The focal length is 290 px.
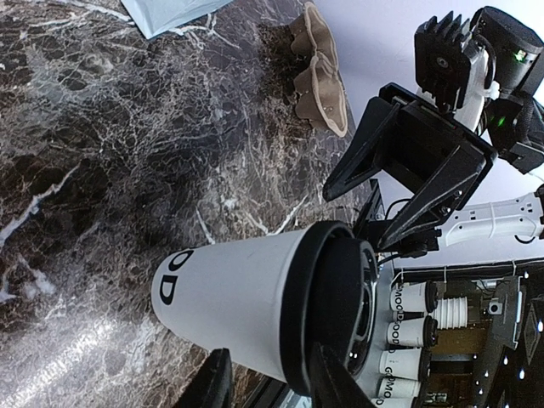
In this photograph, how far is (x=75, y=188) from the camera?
0.467 feet

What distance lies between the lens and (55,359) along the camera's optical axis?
0.116 meters

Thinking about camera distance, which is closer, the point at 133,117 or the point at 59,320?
the point at 59,320

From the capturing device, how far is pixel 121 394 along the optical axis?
14.3 centimetres

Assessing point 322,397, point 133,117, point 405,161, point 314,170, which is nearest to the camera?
point 322,397

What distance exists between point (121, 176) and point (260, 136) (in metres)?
0.165

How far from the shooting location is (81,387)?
0.405 ft

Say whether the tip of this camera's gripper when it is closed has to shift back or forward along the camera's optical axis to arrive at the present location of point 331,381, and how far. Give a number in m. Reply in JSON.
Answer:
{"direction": "back", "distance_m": 0.024}

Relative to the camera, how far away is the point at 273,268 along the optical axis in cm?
11.9

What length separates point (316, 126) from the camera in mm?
397

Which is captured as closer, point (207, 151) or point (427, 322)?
point (207, 151)

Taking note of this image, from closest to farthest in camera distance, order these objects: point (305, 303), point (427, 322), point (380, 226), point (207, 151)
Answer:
1. point (305, 303)
2. point (207, 151)
3. point (380, 226)
4. point (427, 322)

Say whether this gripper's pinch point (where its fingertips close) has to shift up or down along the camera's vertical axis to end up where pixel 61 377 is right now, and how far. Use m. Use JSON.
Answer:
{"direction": "down", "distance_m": 0.043}

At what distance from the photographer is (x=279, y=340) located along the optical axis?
0.102 meters

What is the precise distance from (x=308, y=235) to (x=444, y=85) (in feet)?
0.389

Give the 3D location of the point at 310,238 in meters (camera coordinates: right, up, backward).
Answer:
(0.019, -0.014, -0.119)

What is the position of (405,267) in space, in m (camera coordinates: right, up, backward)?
(0.400, -0.177, -0.754)

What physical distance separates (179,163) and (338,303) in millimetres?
156

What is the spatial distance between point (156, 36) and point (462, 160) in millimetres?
239

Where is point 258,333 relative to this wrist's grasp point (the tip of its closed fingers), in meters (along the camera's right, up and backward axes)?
(-0.005, 0.002, -0.017)

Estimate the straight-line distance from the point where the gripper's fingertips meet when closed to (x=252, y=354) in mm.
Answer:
24

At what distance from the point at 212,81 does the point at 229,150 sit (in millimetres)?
67

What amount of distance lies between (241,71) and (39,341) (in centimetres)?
29.0

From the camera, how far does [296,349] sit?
98 mm

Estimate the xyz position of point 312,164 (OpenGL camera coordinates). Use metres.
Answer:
(0.065, 0.055, -0.393)

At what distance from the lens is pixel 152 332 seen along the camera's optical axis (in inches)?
6.77

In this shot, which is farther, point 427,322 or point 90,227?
point 427,322
